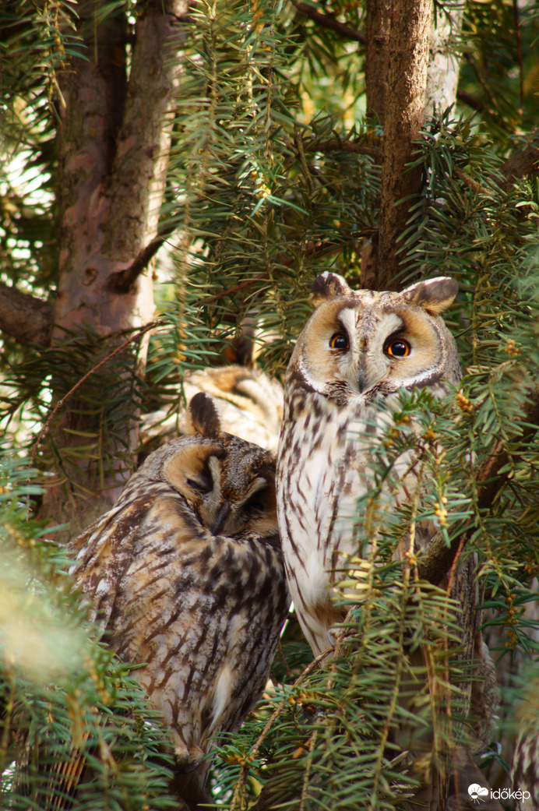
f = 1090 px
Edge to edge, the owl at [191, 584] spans 0.12 m.
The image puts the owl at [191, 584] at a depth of 0.63 m.
